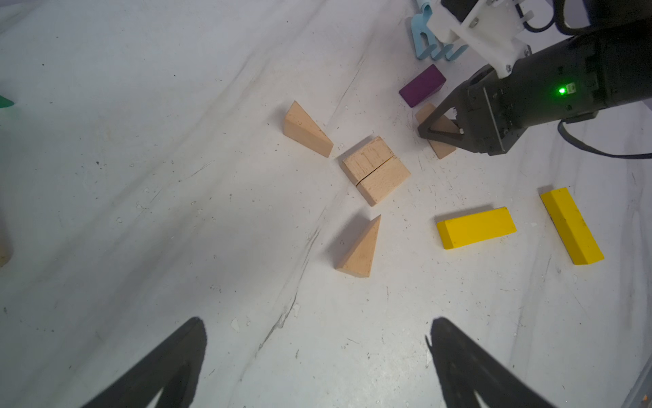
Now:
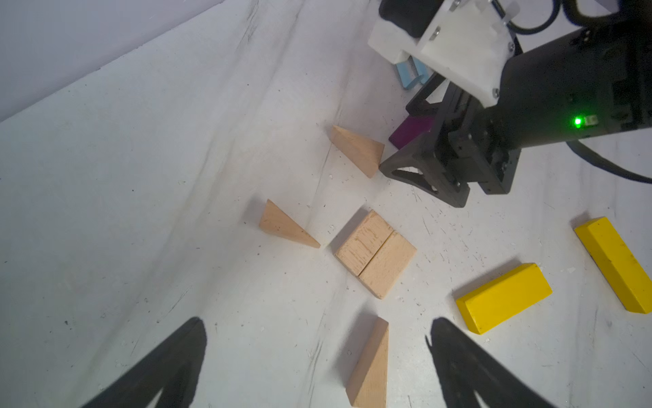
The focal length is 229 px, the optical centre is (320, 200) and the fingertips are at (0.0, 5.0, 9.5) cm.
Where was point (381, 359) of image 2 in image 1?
[370, 238]
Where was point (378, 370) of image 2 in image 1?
[367, 246]
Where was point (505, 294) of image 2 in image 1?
[477, 223]
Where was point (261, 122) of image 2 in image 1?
[294, 52]
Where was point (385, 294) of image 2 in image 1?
[379, 201]
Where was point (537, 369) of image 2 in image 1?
[496, 291]
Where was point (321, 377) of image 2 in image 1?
[315, 256]
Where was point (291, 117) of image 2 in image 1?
[320, 55]
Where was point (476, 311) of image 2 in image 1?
[453, 230]
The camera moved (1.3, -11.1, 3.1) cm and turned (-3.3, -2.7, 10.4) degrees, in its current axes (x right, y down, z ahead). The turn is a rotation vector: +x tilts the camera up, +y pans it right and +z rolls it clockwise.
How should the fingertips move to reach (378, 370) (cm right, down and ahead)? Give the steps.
Match in image 1: (367, 246)
Lens distortion: small
Corrected for the turn = (367, 246) rotated by (3.3, 2.7, -10.4) degrees = (384, 223)
Parallax in y = 223 − 370 = -147 px
Pixels from centre = 223 − 200 = 23 px
Depth = (focal length × move down − pixels from centre × move ahead) / parallax = (229 × (-11.1) − 23 × 3.1) / (-147) = (-2541.9 − 71.3) / (-147) = -2613.2 / (-147) = 17.8 cm
Right of the camera ≈ 4.5 cm
Down from the camera ≈ 12.3 cm
Offset = (right, down, depth) − fingertips = (4.5, 12.3, 17.8) − (0.0, 5.0, 9.5) = (4.5, 7.3, 8.3) cm
Between the fingers? no
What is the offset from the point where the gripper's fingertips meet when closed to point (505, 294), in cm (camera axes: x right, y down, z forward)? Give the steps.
Match in image 1: (477, 223)
Lens distortion: small
Corrected for the turn = (477, 223) rotated by (3.3, 2.7, -10.4) degrees = (494, 180)
Parallax in y = 180 − 294 = -114 px
Pixels from centre = 180 − 200 = -20 px
Depth = (focal length × move down − pixels from centre × move ahead) / parallax = (229 × (-11.1) − (-20) × 3.1) / (-114) = (-2541.9 − (-62)) / (-114) = -2479.9 / (-114) = 21.8 cm
Right of the camera ≈ 17.6 cm
Down from the camera ≈ 8.4 cm
Offset = (right, down, depth) − fingertips = (17.6, 8.4, 21.8) − (0.0, 5.0, 9.5) = (17.6, 3.4, 12.3) cm
Between the fingers? no
